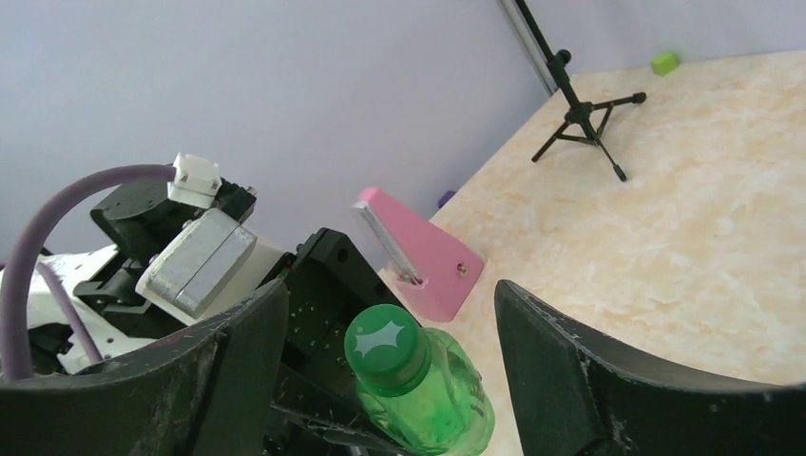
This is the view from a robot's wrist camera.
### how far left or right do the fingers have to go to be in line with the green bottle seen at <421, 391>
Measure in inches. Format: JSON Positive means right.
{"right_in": 0.4}

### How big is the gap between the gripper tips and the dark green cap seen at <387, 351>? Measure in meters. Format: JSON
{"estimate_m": 0.024}

